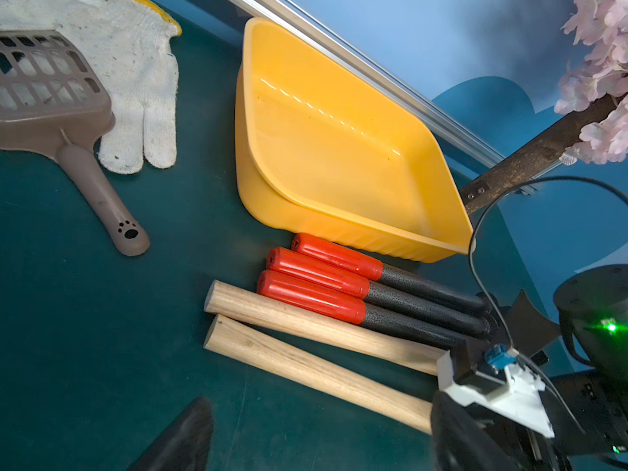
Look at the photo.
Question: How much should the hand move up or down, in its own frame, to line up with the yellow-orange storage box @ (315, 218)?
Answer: Down: 2.1 centimeters

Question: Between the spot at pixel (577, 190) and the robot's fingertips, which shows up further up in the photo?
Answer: The spot at pixel (577, 190)

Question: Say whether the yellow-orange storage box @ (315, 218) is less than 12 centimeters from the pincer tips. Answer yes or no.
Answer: No

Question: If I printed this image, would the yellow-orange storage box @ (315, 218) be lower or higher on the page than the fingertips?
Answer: Higher

